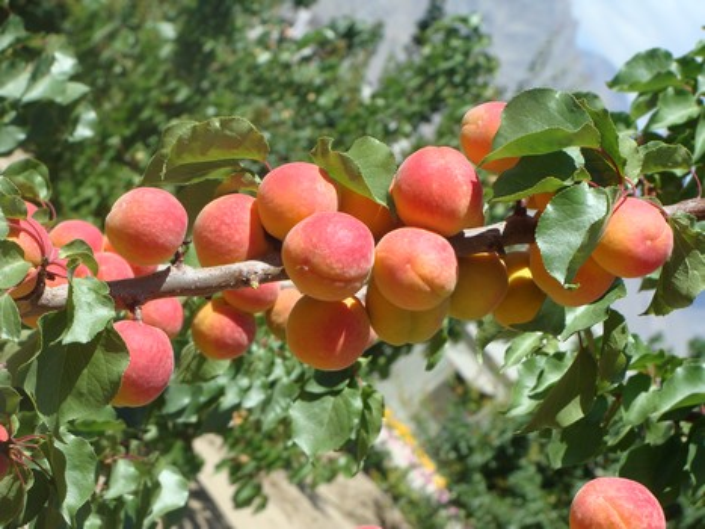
The depth of the red blushed apricot located at (438,191) is 23.8 inches.
The distance from the camera to the green leaf located at (204,150) is 25.2 inches.
Between the cluster of apricot located at (335,260) and the green leaf located at (204,150), the distance is 4.1 inches.
To grasp the red blushed apricot located at (438,191), the gripper must open about 1.9 inches.
From the lens, the light green leaf located at (542,124) is about 23.8 inches away.
